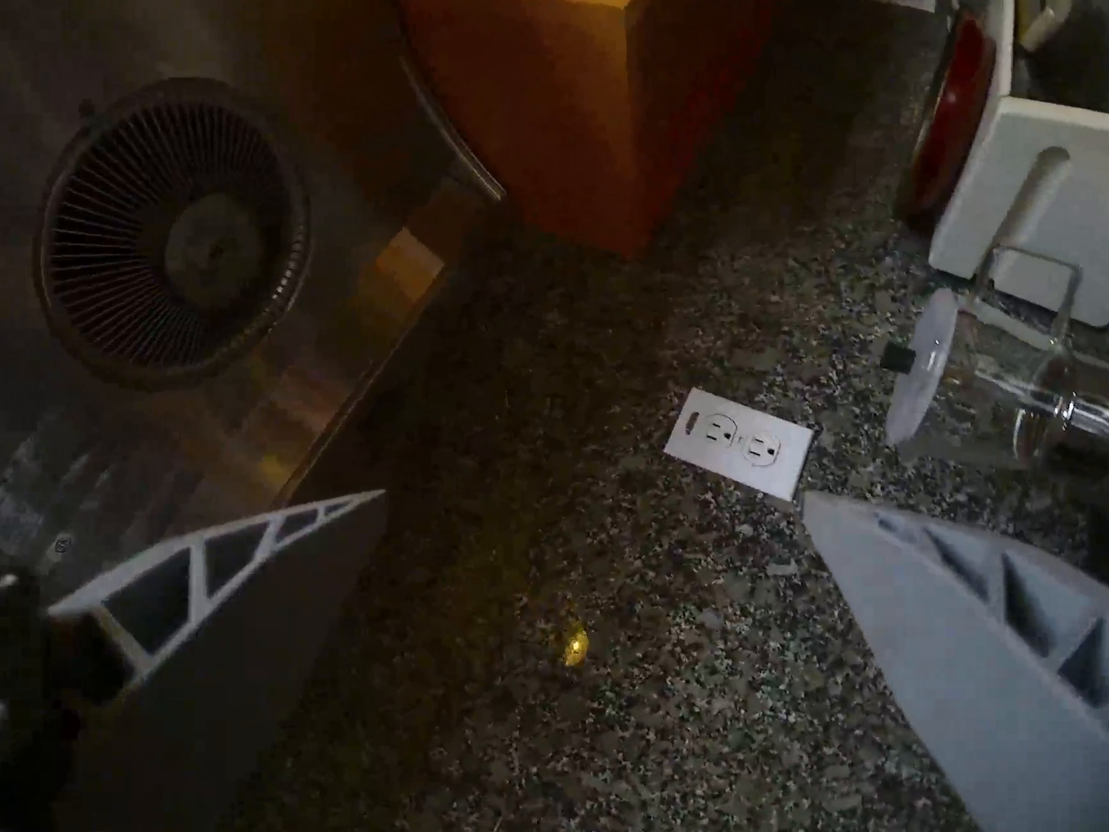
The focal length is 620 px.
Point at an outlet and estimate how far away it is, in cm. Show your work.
Position in the image: (739, 442)
Edge pixels: (675, 422), (803, 467)
Size in the image = sqrt((803 - 675)^2 + (467 - 422)^2) = 136 px
Physical size: about 11.4 cm
Depth = focal length * physical size / size in the image = 620 * 11.4 / 136 = 52.0 cm
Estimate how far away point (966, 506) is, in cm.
48.1
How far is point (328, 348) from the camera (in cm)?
54.5
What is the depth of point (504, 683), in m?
0.45
